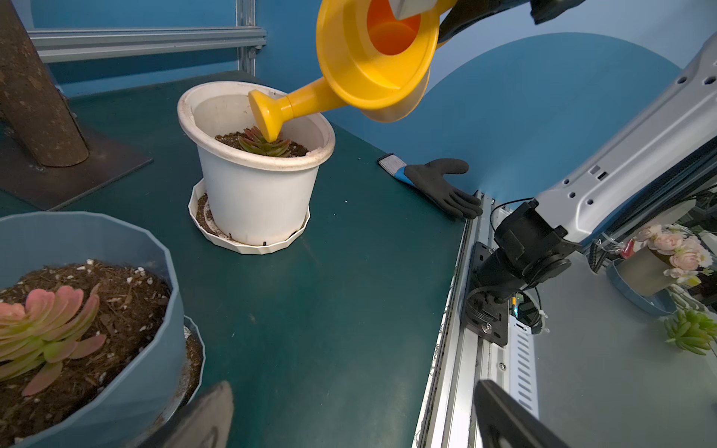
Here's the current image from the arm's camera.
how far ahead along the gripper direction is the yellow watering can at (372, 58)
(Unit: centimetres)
About 17.2 cm.
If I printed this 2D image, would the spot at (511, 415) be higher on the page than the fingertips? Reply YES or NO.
NO.
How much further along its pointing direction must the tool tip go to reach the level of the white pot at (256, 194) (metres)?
About 0.201 m.
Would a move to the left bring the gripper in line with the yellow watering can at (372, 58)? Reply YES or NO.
NO.
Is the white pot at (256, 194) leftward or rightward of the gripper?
Left.
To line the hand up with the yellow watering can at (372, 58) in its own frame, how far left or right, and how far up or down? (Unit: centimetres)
1.4 cm right, 12.0 cm up.
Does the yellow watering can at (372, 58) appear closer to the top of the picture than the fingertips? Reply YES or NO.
YES.
